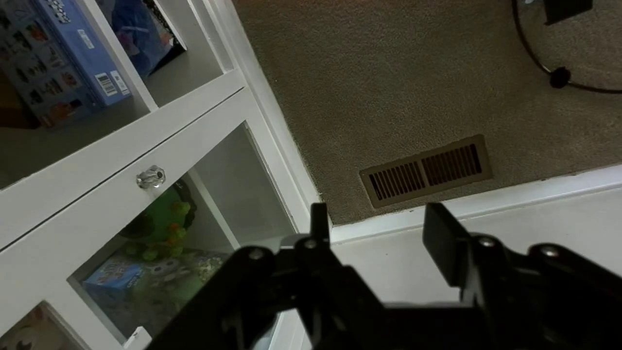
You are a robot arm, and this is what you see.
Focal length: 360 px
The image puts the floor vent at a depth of 0.95 metres.
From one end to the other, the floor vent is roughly 0.33 metres.
